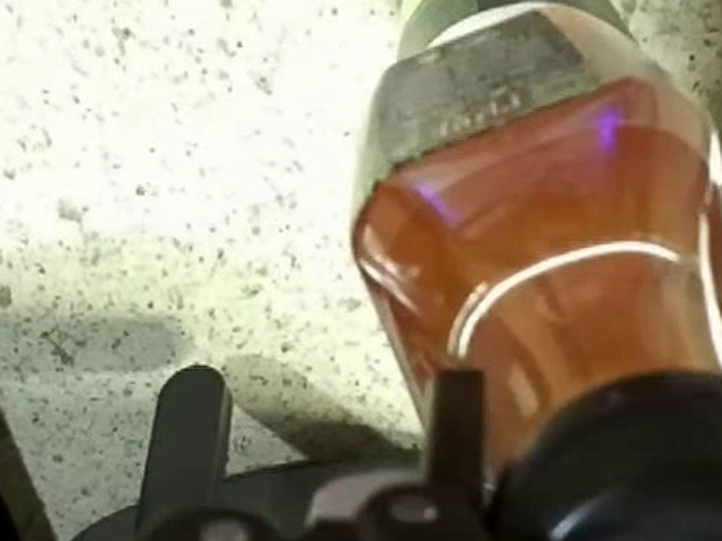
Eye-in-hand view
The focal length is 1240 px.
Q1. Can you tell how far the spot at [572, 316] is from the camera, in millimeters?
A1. Estimated at 183 mm.

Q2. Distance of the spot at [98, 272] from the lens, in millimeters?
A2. 592 mm, roughly.

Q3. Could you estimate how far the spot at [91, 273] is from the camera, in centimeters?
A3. It's 59.2 cm away.

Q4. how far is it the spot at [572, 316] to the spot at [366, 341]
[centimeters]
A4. Roughly 41.9 cm in a straight line.

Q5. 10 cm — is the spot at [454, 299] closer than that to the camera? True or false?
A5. False.

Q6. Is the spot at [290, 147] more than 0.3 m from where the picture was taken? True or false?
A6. True.

